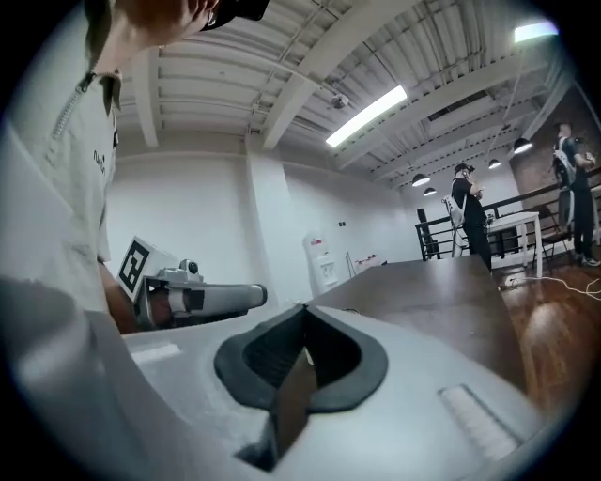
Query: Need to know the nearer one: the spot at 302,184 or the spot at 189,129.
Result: spot at 189,129
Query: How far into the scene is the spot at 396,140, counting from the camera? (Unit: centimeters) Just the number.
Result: 259
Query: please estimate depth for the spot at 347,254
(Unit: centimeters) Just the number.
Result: 278
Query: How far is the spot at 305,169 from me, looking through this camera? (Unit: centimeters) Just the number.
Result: 256
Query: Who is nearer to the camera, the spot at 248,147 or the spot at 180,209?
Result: spot at 180,209
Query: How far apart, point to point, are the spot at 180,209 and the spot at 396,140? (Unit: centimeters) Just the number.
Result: 430
